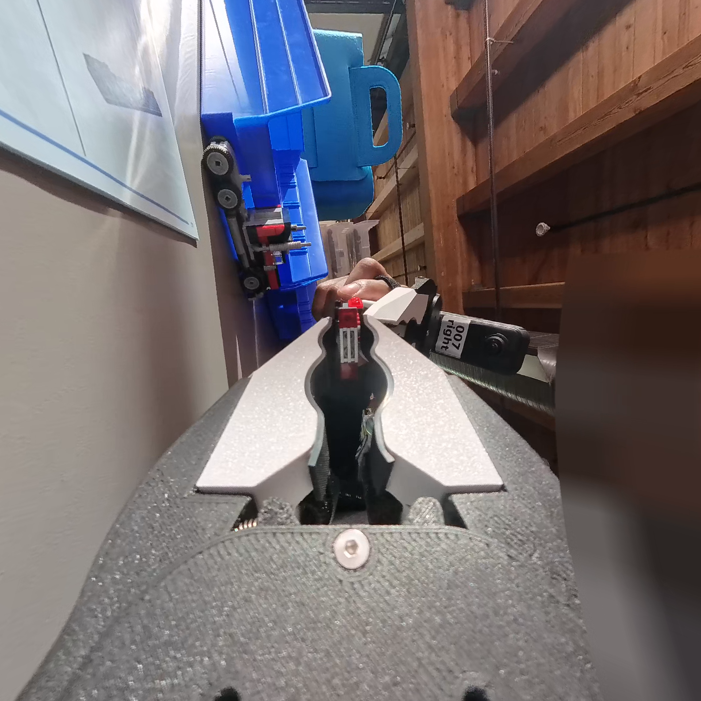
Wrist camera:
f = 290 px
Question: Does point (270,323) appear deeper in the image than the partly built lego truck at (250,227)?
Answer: yes

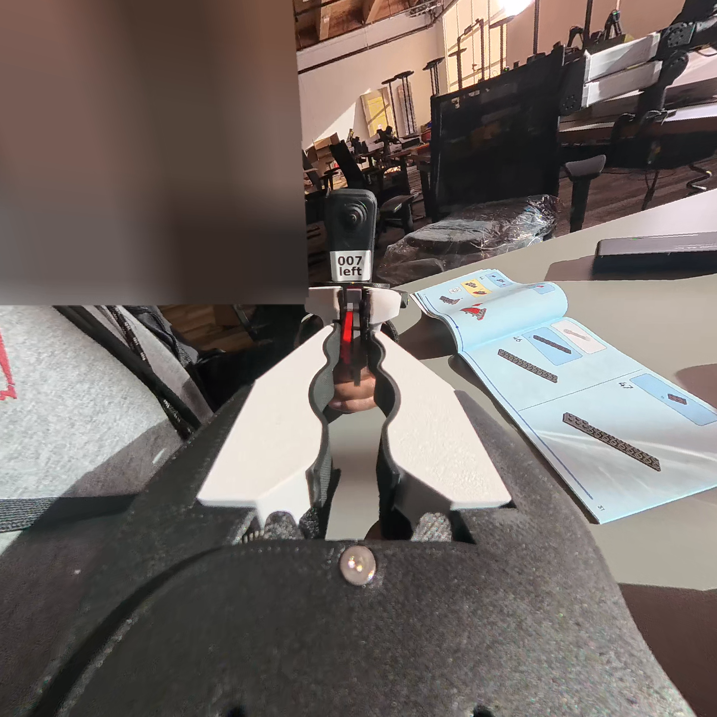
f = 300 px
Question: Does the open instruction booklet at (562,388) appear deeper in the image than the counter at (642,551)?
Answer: yes

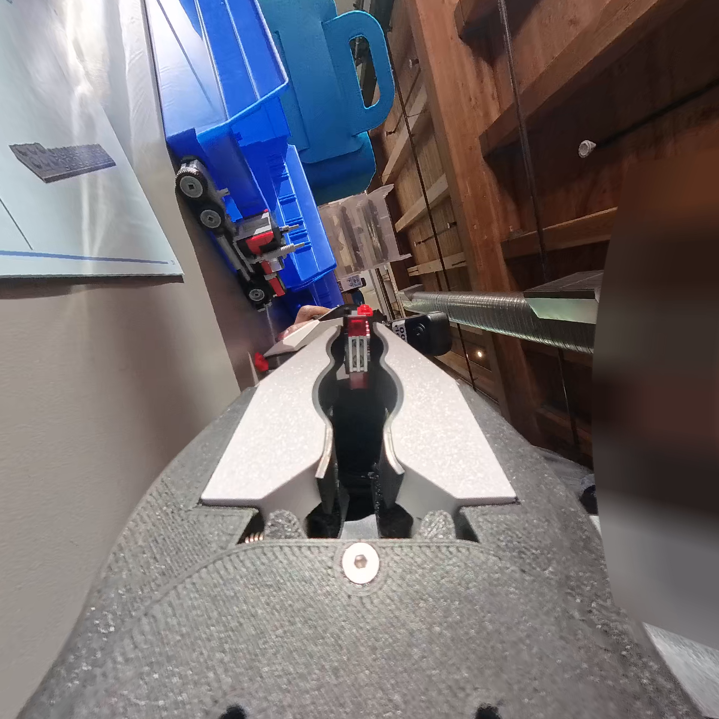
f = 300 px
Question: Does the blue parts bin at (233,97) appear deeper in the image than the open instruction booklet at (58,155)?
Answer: yes

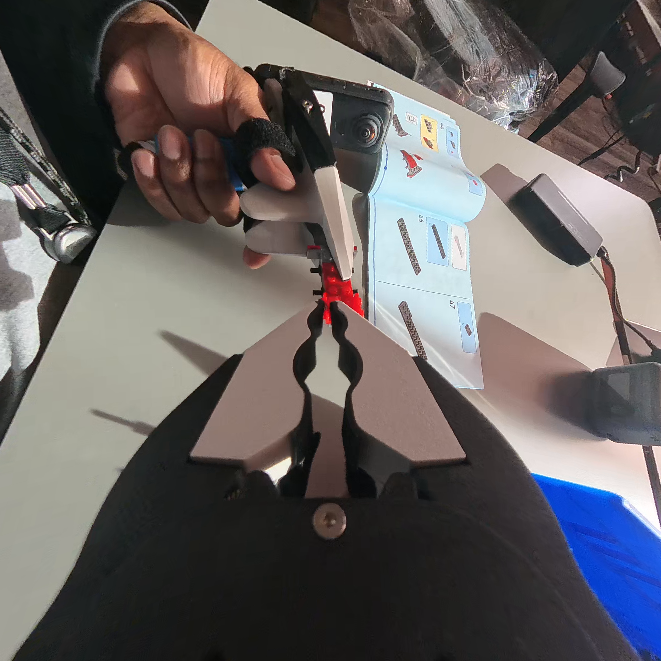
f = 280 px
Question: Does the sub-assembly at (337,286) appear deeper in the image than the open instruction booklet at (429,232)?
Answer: no

